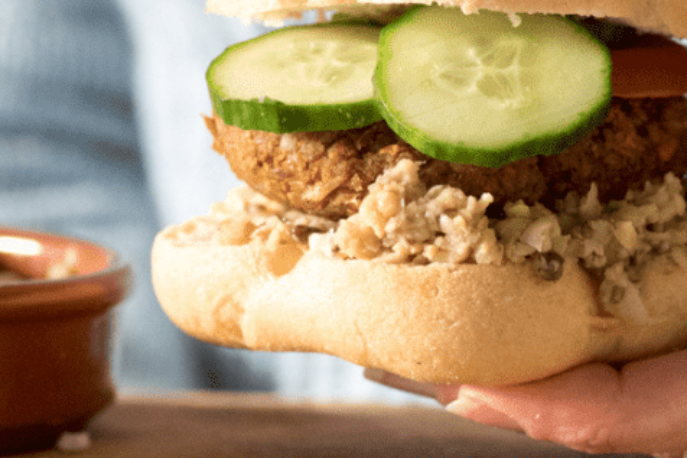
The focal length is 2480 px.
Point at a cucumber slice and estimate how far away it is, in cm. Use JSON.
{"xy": [489, 83], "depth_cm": 42.2}
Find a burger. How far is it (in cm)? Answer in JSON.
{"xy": [465, 133], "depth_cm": 41.3}
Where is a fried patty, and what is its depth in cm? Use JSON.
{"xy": [528, 176], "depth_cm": 43.6}
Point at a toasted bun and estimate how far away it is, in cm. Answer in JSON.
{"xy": [439, 307], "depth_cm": 42.4}
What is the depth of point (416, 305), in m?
0.425
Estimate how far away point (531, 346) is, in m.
0.426
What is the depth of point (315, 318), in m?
0.435
